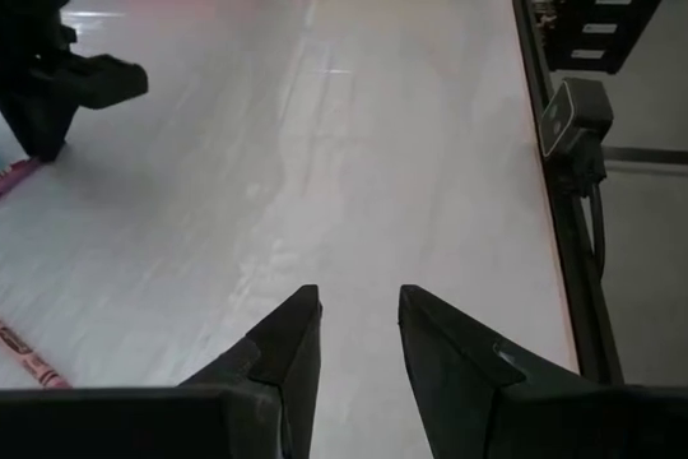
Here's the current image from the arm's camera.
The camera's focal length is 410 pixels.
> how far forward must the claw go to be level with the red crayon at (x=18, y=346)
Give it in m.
0.108 meters
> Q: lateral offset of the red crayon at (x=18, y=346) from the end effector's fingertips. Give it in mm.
Left 190 millimeters
